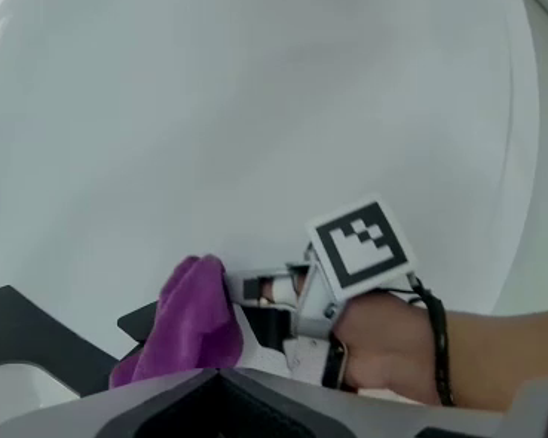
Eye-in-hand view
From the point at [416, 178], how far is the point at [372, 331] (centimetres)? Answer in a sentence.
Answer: Going straight from the point at [416, 178] to the point at [372, 331] covers 25.0 centimetres.
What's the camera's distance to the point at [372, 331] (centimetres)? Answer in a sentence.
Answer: The point at [372, 331] is at a depth of 15.7 centimetres.
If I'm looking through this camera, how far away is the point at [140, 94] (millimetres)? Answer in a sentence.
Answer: In this image, the depth of the point at [140, 94] is roughly 295 millimetres.
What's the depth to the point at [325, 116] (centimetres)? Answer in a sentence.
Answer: Relative to the camera, the point at [325, 116] sits at a depth of 31.0 centimetres.
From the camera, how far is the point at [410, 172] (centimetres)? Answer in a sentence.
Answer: The point at [410, 172] lies at roughly 31.7 centimetres from the camera.
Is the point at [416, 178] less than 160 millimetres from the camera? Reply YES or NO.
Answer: NO
